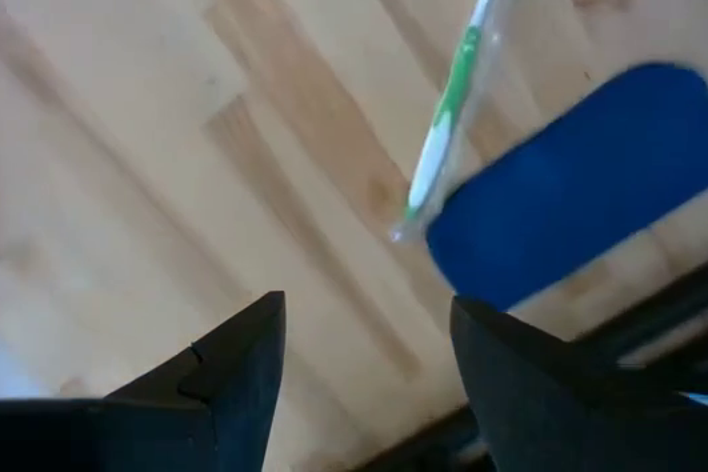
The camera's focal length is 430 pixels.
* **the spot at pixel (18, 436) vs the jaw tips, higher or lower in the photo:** lower
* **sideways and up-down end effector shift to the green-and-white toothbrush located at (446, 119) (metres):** 0.06 right, 0.03 up
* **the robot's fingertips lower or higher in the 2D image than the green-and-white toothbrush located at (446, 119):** lower
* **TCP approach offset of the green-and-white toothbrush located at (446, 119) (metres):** 0.18
